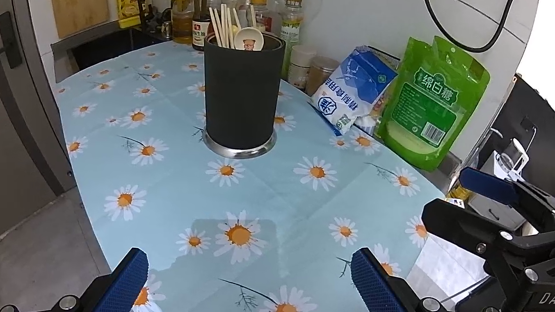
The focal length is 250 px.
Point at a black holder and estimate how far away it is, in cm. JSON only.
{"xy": [241, 81], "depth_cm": 29.2}
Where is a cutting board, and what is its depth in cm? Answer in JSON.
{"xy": [70, 1], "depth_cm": 66.8}
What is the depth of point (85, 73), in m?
0.579
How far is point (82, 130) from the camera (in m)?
0.404
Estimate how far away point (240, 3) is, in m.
0.529
